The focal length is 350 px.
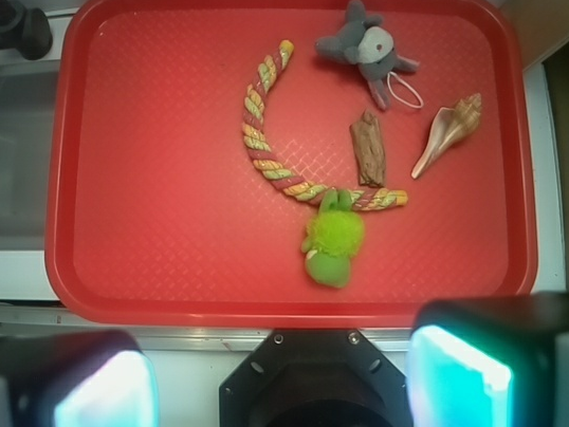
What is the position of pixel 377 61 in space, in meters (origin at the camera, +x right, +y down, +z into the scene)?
(0.076, -0.125, 0.287)

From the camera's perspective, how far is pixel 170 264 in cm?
29.0

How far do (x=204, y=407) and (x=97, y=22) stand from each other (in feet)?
1.177

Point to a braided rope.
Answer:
(259, 153)

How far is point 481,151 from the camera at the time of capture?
0.307 m

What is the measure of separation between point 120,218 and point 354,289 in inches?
8.18

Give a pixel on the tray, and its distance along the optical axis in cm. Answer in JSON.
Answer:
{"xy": [155, 244], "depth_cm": 29.2}

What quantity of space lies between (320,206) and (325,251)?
3.6 cm

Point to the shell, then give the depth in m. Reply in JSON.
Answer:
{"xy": [448, 135], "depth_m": 0.288}

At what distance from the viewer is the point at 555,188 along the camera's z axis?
0.307 meters

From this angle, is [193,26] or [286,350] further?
[193,26]

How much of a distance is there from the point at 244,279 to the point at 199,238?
52mm

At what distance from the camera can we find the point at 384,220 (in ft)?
0.975

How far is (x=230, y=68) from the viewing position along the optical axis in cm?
31.4

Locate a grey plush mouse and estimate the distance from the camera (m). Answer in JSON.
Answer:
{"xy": [372, 50], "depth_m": 0.279}

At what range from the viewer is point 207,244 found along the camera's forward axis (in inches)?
11.51

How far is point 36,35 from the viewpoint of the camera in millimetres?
297

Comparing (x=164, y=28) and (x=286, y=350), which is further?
(x=164, y=28)

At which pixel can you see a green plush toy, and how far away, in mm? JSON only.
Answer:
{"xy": [332, 242], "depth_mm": 259}

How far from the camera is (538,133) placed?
312mm

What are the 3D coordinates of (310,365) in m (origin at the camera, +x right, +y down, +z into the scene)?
(0.019, 0.111, 0.250)
